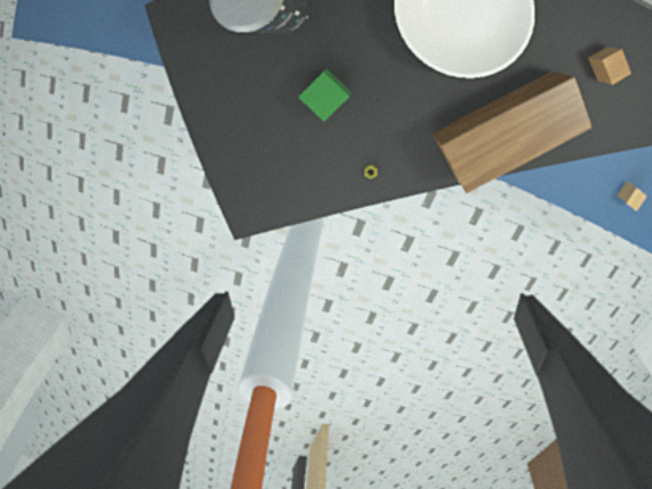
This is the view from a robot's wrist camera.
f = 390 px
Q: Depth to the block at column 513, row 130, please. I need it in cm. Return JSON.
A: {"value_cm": 32}
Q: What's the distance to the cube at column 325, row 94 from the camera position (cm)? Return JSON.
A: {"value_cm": 34}
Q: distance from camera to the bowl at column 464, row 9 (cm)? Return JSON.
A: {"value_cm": 31}
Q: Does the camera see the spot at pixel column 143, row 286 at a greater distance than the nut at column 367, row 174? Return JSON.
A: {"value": true}
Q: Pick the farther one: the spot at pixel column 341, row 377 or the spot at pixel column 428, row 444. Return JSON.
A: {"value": "spot at pixel column 428, row 444"}
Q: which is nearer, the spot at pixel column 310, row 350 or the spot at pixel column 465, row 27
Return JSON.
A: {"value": "spot at pixel column 465, row 27"}
